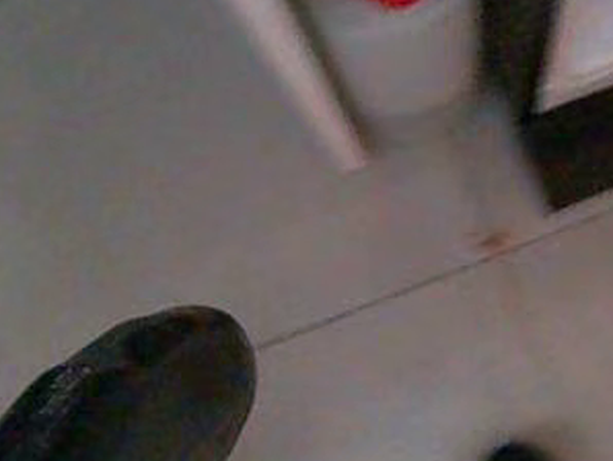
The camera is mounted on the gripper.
pixel (317, 5) depth estimate - 42.5 cm
pixel (564, 217) depth from viewpoint - 59.2 cm
deeper object, pixel (101, 361) vs pixel (402, 311) - pixel (402, 311)
viewer distance to pixel (400, 260) - 61.9 cm
pixel (303, 75)-pixel (597, 373) closer to camera - pixel (303, 75)
pixel (597, 373) to pixel (564, 217) straight line - 11.6 cm
